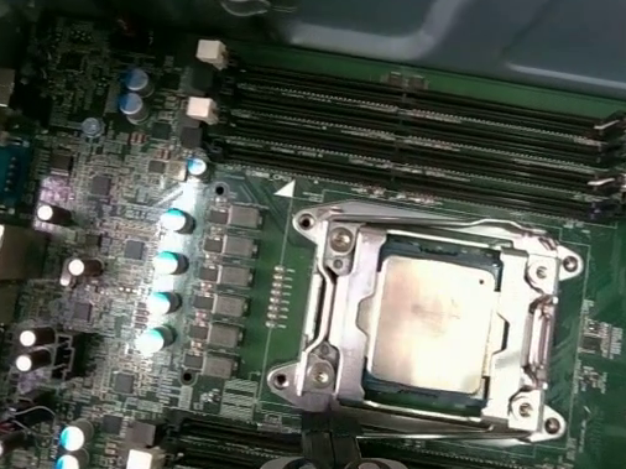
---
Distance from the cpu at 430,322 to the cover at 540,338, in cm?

Looks like 3.8 centimeters.

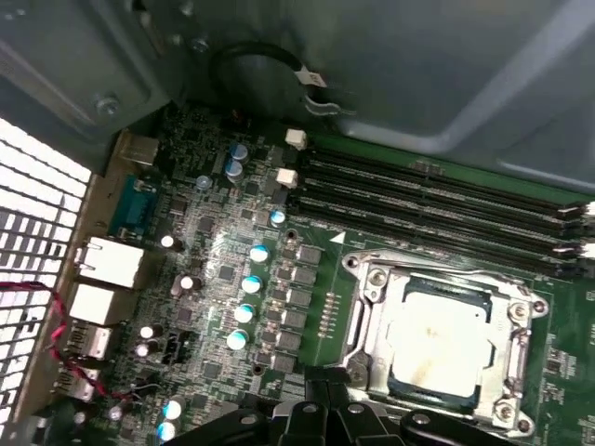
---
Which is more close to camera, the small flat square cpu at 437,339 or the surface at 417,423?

The surface at 417,423 sits closer.

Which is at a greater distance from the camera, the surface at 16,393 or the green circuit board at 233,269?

The green circuit board at 233,269 is further away.

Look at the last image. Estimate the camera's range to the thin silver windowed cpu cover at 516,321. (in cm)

17.3 centimeters.

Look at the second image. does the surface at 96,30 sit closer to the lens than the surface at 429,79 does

yes

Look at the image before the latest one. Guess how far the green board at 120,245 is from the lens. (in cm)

17.1 centimeters or so.

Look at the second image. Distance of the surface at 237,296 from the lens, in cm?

It's 17.8 centimeters away.

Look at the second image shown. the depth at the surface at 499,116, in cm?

Roughly 14.6 centimeters.

